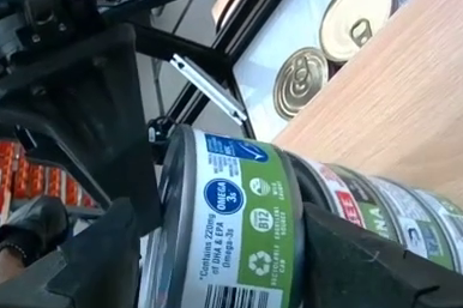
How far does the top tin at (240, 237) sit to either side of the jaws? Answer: 0.4 cm right
